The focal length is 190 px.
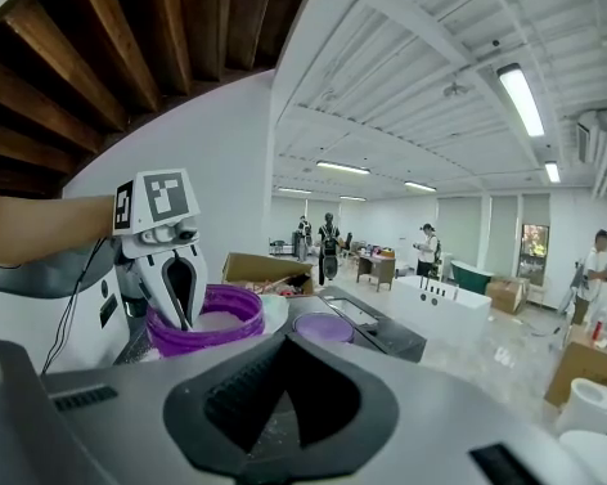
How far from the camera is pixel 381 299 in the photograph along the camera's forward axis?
3.851m

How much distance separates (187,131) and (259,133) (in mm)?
598

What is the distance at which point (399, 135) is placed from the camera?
8.939 feet

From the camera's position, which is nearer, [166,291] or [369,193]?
[166,291]

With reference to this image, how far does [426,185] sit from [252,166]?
474.6 centimetres

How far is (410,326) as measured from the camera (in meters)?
2.851

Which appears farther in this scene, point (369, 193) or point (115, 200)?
point (369, 193)

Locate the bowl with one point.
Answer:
[214,320]

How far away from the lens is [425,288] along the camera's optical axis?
268.3cm

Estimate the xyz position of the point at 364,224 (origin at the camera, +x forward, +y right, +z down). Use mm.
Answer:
(6281, 2019, -587)

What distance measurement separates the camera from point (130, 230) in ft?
0.483

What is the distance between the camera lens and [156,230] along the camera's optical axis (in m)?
0.181

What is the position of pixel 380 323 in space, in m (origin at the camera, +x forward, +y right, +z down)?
(1.123, 0.477, 0.499)

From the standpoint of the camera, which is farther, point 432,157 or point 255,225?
point 432,157

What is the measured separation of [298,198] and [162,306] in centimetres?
572.9

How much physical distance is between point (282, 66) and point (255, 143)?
2.202 ft

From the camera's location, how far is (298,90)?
1.520 m

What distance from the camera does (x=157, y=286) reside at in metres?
0.181
